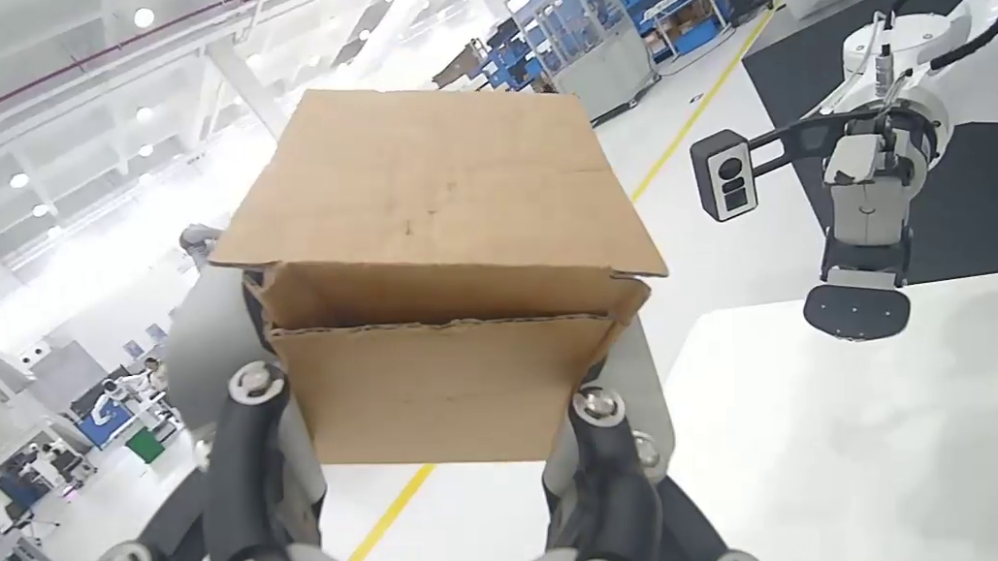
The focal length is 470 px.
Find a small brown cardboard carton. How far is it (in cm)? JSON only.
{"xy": [453, 255], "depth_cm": 8.4}
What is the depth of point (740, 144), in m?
0.340
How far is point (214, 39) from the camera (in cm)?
611.2
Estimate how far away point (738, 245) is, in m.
2.017
